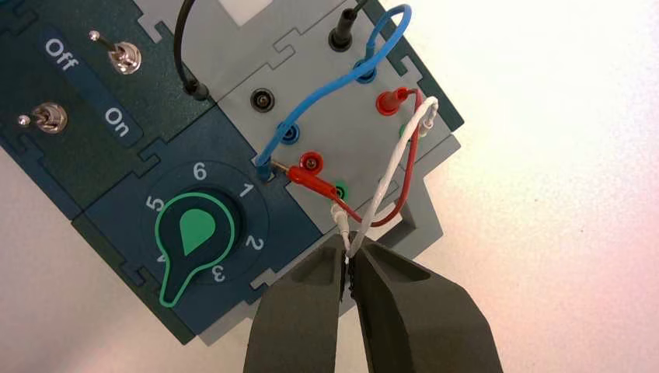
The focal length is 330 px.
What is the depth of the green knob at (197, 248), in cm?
17.4
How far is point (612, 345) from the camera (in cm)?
31.6
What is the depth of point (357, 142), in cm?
19.7
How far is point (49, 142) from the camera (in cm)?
18.6
